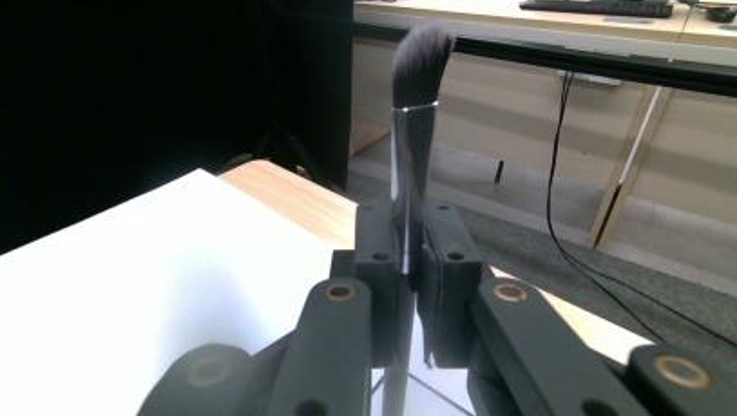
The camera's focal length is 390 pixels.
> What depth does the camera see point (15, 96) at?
The camera's distance to point (15, 96) comes out to 0.825 m.
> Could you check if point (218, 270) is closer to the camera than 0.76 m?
Yes.
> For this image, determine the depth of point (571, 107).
Point (571, 107) has a depth from the camera of 1.199 m.
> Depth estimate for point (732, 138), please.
The range from the camera to point (732, 138) is 1.004 m.
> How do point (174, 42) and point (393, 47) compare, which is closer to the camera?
Checking point (174, 42) against point (393, 47), the one with less depth is point (174, 42).
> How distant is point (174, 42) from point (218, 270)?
The distance separating point (218, 270) and point (174, 42) is roughly 0.913 m.
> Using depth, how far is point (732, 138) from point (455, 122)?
The direct distance between point (732, 138) and point (455, 122) works out to 0.788 m.
